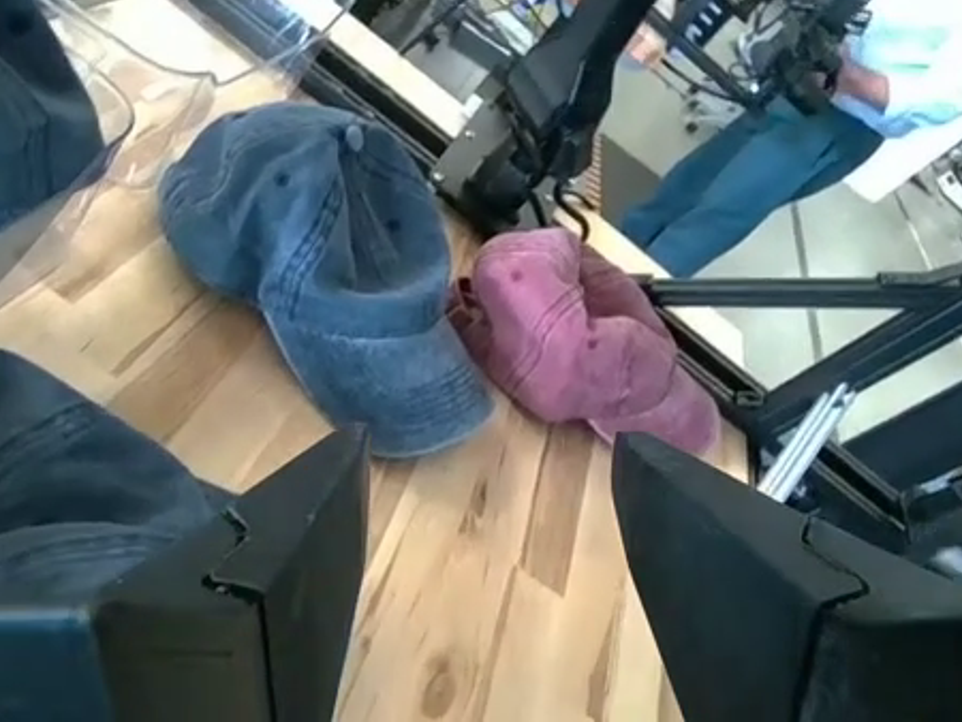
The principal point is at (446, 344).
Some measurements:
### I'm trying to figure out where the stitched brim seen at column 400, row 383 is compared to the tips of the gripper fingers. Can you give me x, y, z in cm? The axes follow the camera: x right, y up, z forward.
(-3.9, -0.6, 33.8)

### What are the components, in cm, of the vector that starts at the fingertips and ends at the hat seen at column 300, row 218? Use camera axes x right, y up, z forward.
(-9.6, 9.3, 29.9)

